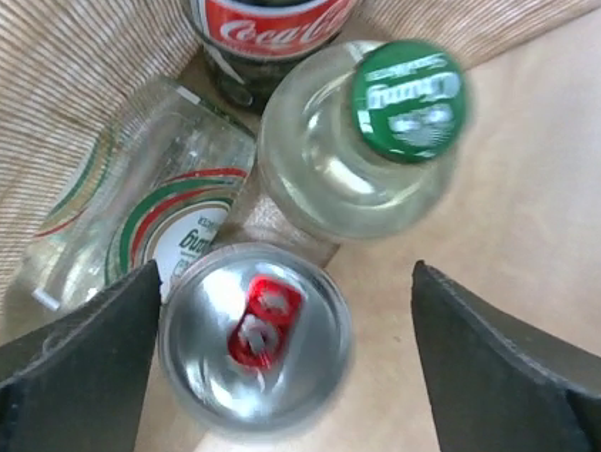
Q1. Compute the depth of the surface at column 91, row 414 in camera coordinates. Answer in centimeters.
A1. 10.0

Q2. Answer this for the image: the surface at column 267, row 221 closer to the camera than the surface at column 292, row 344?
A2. No.

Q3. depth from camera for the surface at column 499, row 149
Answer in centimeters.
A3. 18.9

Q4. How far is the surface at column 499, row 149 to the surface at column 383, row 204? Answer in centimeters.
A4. 7.1

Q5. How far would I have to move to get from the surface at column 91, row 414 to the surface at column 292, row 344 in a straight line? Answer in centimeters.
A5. 5.8

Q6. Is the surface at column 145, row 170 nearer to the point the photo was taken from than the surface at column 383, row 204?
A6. No.

